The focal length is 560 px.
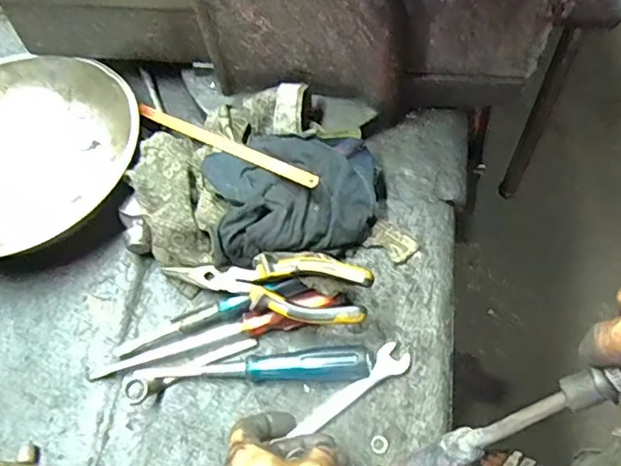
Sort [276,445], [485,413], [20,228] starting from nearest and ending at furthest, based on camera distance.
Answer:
[276,445] → [20,228] → [485,413]

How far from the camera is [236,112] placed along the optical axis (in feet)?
1.79

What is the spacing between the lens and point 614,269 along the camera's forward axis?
137.2 cm

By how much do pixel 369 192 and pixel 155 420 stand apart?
0.28m

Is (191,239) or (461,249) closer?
(191,239)

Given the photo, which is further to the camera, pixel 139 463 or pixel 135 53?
pixel 135 53

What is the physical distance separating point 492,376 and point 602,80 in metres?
0.88

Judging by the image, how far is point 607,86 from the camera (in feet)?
5.02

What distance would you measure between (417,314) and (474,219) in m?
1.02

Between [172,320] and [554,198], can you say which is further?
[554,198]

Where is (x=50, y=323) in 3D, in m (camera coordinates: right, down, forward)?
(-0.240, 0.083, 0.521)

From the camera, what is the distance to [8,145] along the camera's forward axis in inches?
24.35

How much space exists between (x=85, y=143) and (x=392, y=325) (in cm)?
38.5

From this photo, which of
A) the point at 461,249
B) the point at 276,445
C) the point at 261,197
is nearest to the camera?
the point at 276,445

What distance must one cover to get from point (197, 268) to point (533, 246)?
1.11m

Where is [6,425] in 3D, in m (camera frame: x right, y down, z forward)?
(-0.261, 0.165, 0.483)

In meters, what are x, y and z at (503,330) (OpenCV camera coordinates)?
(0.451, 0.229, 1.319)

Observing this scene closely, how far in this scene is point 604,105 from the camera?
59.56 inches

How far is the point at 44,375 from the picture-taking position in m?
0.50

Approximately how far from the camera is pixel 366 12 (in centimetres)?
45.1

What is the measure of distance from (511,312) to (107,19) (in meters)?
1.11

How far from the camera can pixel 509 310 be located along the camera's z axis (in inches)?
52.85

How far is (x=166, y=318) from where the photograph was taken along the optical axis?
52.2 centimetres
